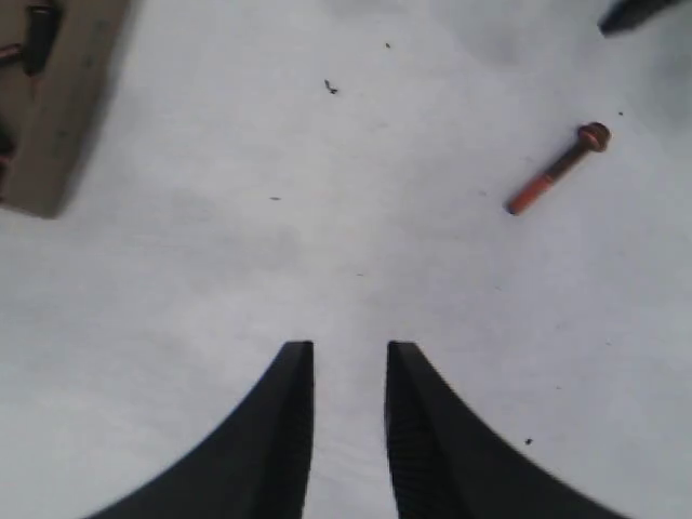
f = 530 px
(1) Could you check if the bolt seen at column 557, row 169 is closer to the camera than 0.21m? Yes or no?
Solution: No
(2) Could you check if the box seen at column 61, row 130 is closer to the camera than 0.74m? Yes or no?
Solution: Yes
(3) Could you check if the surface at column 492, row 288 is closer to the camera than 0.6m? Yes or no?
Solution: Yes
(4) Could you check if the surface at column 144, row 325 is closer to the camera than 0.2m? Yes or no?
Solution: No
